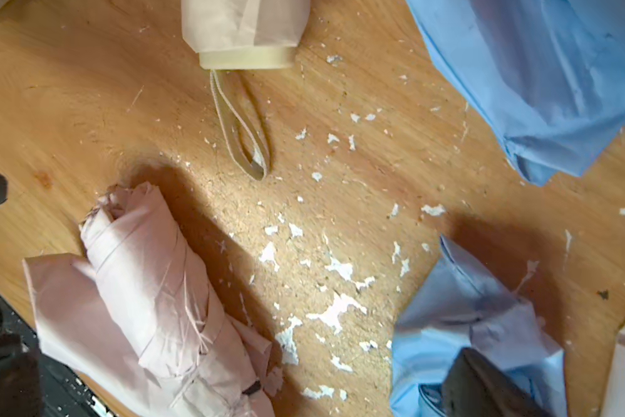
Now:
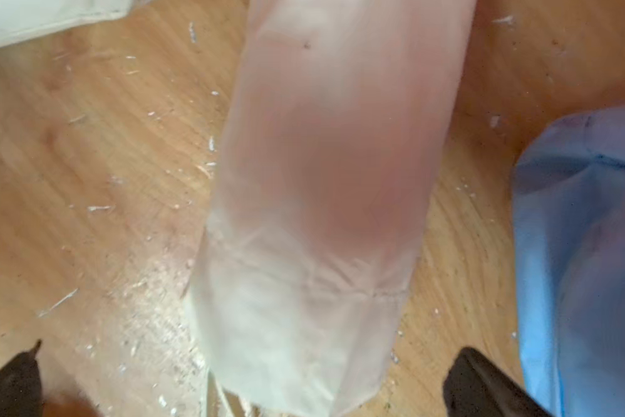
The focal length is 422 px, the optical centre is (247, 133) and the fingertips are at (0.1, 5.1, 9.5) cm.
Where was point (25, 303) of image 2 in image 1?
[118, 106]
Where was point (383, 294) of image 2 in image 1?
out of view
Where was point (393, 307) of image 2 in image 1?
out of view
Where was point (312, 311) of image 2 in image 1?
out of view
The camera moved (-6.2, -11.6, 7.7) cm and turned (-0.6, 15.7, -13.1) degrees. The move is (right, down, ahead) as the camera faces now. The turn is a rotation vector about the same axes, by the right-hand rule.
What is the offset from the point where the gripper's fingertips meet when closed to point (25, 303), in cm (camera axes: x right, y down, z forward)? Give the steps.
Match in image 1: (118, 106)
Lens distortion: small
Corrected for the turn = (118, 106) rotated by (0.6, -15.7, 13.1) degrees = (-11, 51)
Shift in y = 51 - 303 = -252 px
Pixels from centre = 51 - 133 = -82 px
Depth = (focal length · move down - pixels from centre · move ahead) / shift = (422 · (-11.6) - (-82) · 7.7) / (-252) = (-4895.2 - (-631.4)) / (-252) = -4263.8 / (-252) = 16.9 cm
Right of the camera ≈ -8.9 cm
Down from the camera ≈ 6.4 cm
Offset = (right, down, depth) - fingertips = (-8.9, 6.4, 16.9) - (0.1, 5.1, 9.5) = (-9.0, 1.3, 7.4) cm
Is that point where the fingertips would close? no
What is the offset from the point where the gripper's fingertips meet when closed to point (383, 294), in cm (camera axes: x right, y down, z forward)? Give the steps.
Match in image 1: out of view, so can't triangulate
Estimated depth ≈ 11.0 cm
Right of the camera ≈ 3.6 cm
Down from the camera ≈ 3.9 cm
Offset = (right, down, depth) - fingertips = (3.6, 3.9, 11.0) - (0.1, 5.1, 9.5) = (3.5, -1.2, 1.5) cm
Is that point where the fingertips would close? no
